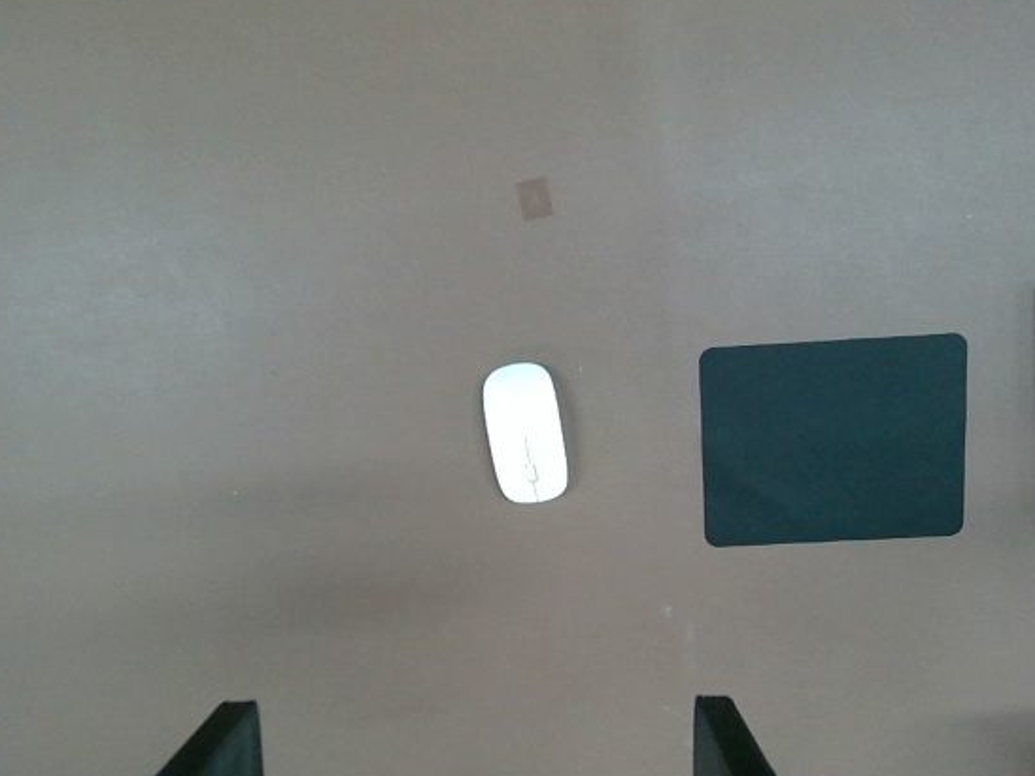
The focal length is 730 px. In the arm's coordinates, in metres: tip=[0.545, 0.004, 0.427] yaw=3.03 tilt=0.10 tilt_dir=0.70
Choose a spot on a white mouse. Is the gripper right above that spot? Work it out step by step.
White mouse: pixel (518, 389)
Going straight down, the gripper lands at: (551, 427)
Error right in the picture: about -0.026 m
Error up in the picture: about 0.030 m
Picture right, in the arm's axes = (cos(yaw), sin(yaw)) = (cos(3.03), sin(3.03)) = (-0.994, 0.111)
Picture up, in the arm's axes = (-sin(yaw), cos(yaw)) = (-0.111, -0.994)
Move = error right * picture right + error up * picture up = -0.026 * (-0.994, 0.111) + 0.030 * (-0.111, -0.994) = (0.023, -0.033) m
Goal = tip + move = (0.545, 0.004) + (0.023, -0.033) = (0.568, -0.029) m
Distance to move = sqrt(0.023^2 + (-0.033)^2) = 0.040 m
Lined up (within 0.02 m)? 0.040 >= 0.02, so no
